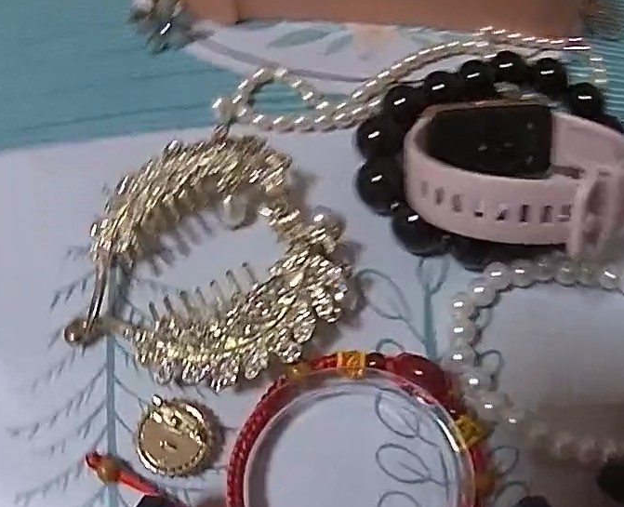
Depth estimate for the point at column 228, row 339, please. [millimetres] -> Around 147 millimetres.
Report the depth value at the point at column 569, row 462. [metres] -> Roughly 0.132 metres from the viewpoint.
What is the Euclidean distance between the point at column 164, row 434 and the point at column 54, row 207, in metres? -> That's roughly 0.082 metres.
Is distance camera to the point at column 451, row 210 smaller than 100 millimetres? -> No.
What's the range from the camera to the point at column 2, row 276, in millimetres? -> About 156 millimetres.
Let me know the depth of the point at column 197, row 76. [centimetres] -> 19.3 centimetres.
